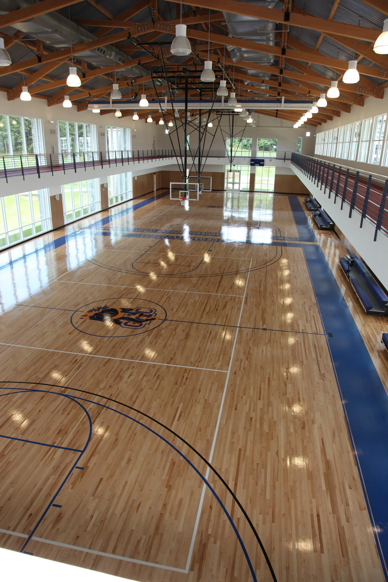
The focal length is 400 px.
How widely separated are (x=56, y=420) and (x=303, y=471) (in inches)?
172

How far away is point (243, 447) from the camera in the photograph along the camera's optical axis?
666 centimetres

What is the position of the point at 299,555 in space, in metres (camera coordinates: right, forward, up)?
(1.30, 4.91, -3.26)

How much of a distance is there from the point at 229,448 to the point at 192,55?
13.7 metres

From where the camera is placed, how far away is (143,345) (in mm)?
10000

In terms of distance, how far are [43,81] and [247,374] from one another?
689 inches

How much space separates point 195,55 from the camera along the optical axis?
1257 cm

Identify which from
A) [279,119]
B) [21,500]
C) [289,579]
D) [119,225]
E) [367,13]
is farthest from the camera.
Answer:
[279,119]

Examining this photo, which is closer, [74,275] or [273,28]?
[273,28]

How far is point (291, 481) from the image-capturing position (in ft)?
19.7

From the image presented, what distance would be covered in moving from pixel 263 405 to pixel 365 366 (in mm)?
3023

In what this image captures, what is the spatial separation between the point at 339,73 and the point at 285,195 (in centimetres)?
2291

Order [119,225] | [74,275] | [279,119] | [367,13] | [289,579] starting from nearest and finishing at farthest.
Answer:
[289,579] < [367,13] < [74,275] < [119,225] < [279,119]

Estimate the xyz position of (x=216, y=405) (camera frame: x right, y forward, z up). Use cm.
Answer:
(43, 773, -223)

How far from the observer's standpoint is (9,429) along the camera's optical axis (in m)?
7.02

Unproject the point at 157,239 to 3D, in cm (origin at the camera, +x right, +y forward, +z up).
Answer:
(-188, 2072, 270)

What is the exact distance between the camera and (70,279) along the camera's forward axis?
1449 centimetres

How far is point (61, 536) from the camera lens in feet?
16.7

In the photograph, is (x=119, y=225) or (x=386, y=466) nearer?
(x=386, y=466)

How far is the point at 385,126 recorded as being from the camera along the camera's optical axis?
47.5 ft

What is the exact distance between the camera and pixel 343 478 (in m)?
6.08

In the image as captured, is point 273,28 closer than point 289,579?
No

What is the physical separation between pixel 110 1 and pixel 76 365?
1186 cm
